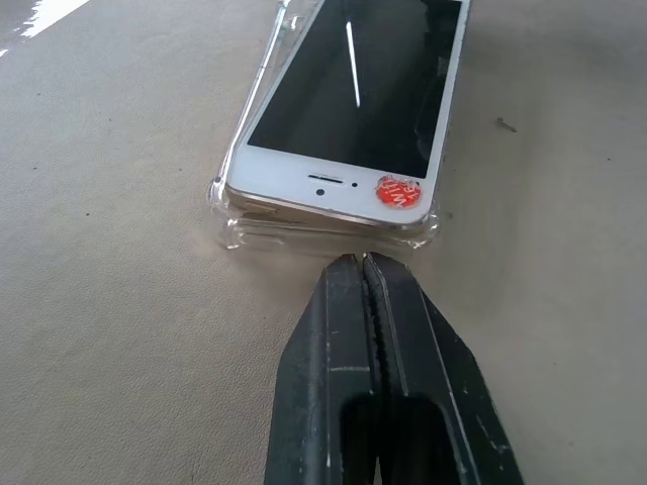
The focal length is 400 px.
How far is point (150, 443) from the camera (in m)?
0.082
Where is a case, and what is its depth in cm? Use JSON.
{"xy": [237, 226], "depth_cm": 10.7}
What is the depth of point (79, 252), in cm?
10.7
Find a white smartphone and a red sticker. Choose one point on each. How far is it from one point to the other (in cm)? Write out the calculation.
White smartphone: at (297, 151), depth ≈ 10.9 cm
Red sticker: at (400, 194), depth ≈ 10.2 cm
Difference in the image plane ≈ 3.0 cm
Depth difference = 10.9 − 10.2 = 0.7 cm
Total distance = √(difference in the image plane² + depth difference²) = √(3.0² + 0.7²) = 3.1 cm
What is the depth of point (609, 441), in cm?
8.4
